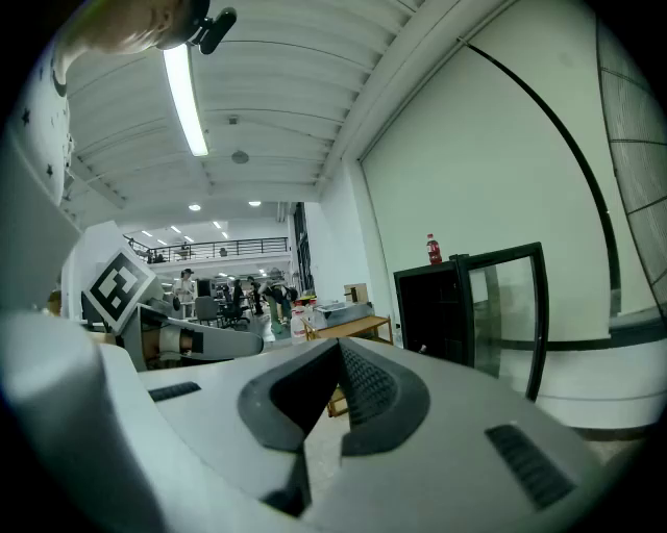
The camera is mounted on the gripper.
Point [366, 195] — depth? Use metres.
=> 1.828 m
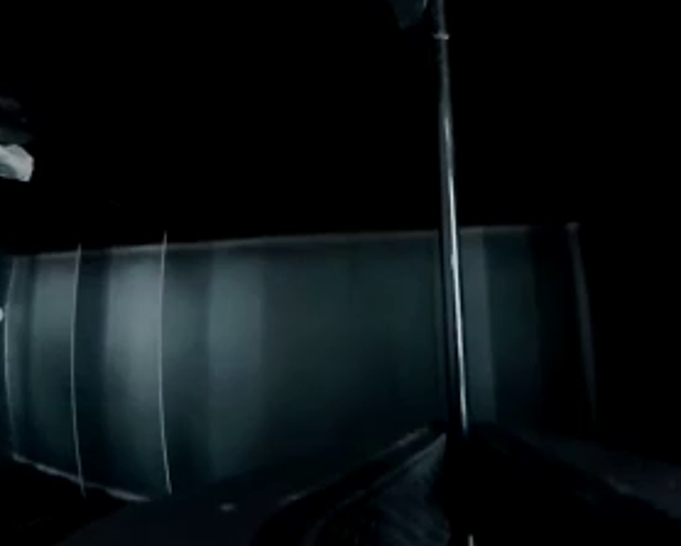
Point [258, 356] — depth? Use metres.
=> 0.353 m
